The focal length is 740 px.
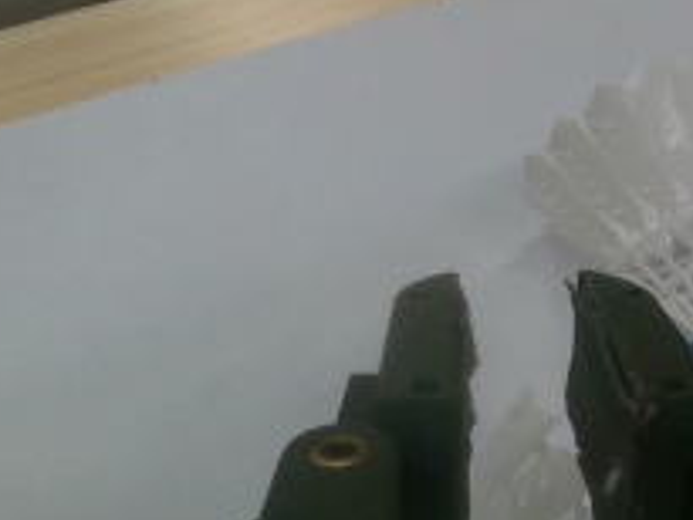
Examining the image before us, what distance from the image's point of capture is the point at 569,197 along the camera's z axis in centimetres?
17.0

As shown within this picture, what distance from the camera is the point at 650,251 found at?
0.161 metres

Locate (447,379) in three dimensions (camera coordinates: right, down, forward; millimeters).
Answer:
(11, 13, 80)

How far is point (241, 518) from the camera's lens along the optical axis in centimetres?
16.5

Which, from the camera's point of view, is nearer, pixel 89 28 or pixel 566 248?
pixel 566 248

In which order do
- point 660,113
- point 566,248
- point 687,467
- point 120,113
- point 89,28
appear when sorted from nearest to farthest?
1. point 687,467
2. point 660,113
3. point 566,248
4. point 120,113
5. point 89,28

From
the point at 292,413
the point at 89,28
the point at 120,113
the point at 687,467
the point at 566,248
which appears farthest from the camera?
the point at 89,28

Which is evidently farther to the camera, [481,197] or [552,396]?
[481,197]

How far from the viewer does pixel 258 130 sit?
9.84 inches

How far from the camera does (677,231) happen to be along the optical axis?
158 mm

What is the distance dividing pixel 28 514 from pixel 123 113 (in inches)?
5.53

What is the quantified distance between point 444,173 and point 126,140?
10.6 cm

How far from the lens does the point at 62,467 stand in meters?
0.180

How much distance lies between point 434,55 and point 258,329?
127mm

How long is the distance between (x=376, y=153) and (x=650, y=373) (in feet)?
0.553

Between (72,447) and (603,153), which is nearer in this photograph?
(603,153)

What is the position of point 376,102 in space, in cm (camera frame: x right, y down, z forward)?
(1.1, -5.3, 25.3)

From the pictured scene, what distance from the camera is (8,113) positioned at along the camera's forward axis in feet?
1.013

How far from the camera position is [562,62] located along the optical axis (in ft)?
0.840

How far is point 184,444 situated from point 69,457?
0.027 m

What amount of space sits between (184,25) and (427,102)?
0.454 ft

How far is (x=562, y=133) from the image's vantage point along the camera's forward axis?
0.166 meters

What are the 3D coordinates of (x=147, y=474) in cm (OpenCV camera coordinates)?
(-4.5, 5.0, 17.6)
